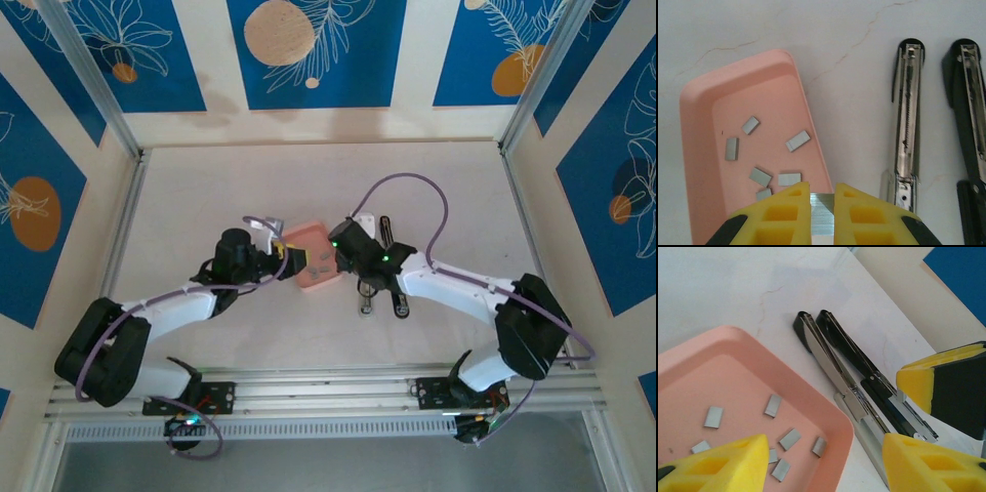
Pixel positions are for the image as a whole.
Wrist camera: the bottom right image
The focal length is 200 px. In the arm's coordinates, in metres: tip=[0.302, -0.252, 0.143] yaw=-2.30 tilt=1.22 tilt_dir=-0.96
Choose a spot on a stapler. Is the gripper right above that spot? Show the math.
Stapler: pixel (832, 369)
Where the gripper would land: (751, 488)
Gap right in the image ≈ 0.074 m
Gap up in the image ≈ 0.150 m
Image right, in the arm's axes = (cos(yaw), sin(yaw)) = (cos(-2.30), sin(-2.30)) = (-0.666, -0.746)
Image up, in the arm's axes = (-sin(yaw), cos(yaw)) = (0.746, -0.666)
Move = gap right × image right + gap up × image up = 0.074 × (-0.666, -0.746) + 0.150 × (0.746, -0.666) = (0.063, -0.155) m
Target = tip + move = (0.302, -0.252) + (0.063, -0.155) = (0.365, -0.407) m
Length of the move = √(0.063² + (-0.155)²) = 0.167 m
Lined up (within 0.02 m)? 0.167 ≥ 0.02, so no
